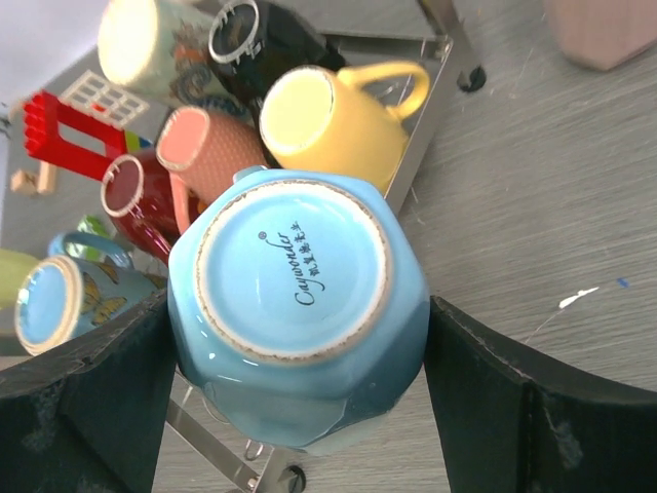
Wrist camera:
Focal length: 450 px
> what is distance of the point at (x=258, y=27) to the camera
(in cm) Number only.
29
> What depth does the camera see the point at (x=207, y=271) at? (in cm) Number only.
10
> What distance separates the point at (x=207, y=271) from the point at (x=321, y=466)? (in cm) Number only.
33
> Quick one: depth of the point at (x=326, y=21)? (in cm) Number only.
48
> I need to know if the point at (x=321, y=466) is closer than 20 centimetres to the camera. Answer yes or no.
no
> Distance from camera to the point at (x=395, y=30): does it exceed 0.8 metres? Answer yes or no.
no
